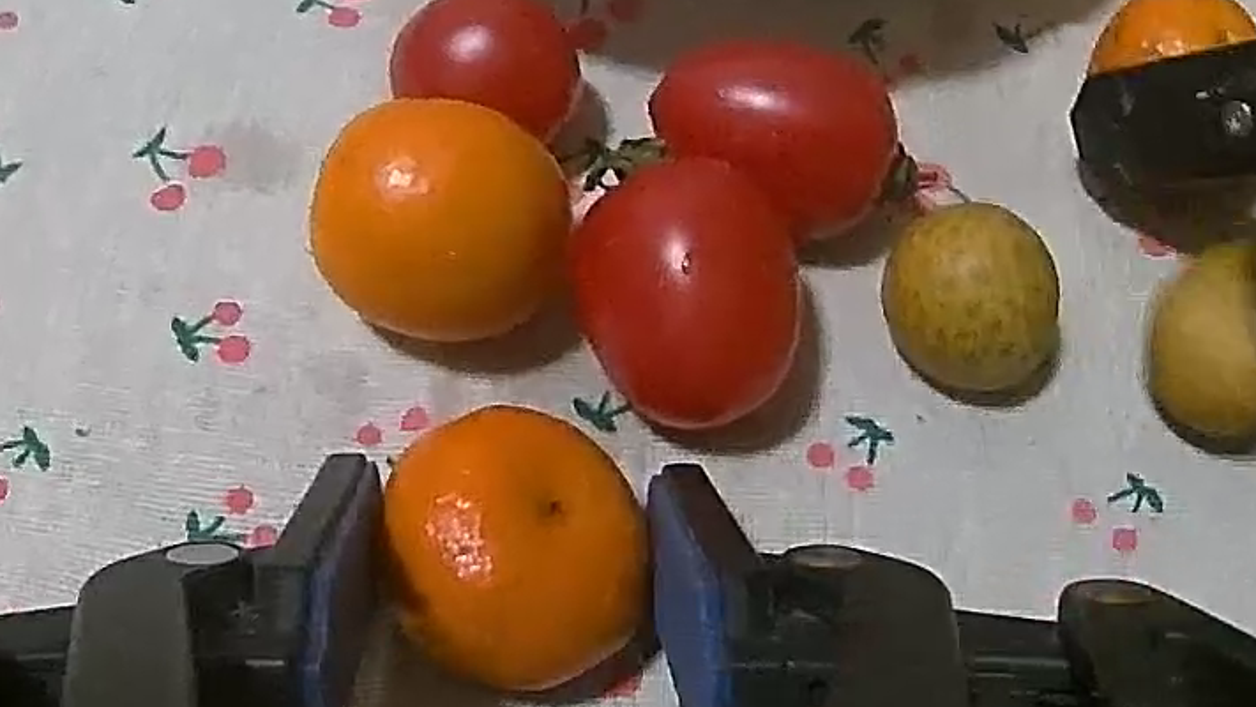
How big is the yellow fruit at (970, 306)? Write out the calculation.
True size ~ 2.7 cm
Opposite edges: (970, 204), (970, 393)
Apparent size = 393 - 204 = 189 px
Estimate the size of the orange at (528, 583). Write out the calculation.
True size ~ 3.2 cm
Opposite edges: (455, 419), (570, 677)
Apparent size = sqrt((570 - 455)**2 + (677 - 419)**2) = 282 px
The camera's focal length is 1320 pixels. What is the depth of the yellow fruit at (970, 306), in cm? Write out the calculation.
Depth = focal length * true size / apparent size = 1320 * 2.7 / 189 = 18.9 cm
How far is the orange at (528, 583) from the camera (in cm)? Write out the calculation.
Depth = focal length * true size / apparent size = 1320 * 3.2 / 282 = 15.0 cm
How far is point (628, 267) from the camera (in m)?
0.169
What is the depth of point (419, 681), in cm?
15.9
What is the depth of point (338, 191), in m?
0.174
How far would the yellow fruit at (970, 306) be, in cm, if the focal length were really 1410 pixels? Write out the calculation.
Depth = focal length * true size / apparent size = 1410 * 2.7 / 189 = 20.1 cm
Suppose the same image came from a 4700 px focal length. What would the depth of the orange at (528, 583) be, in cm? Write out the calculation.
Depth = focal length * true size / apparent size = 4700 * 3.2 / 282 = 53.3 cm
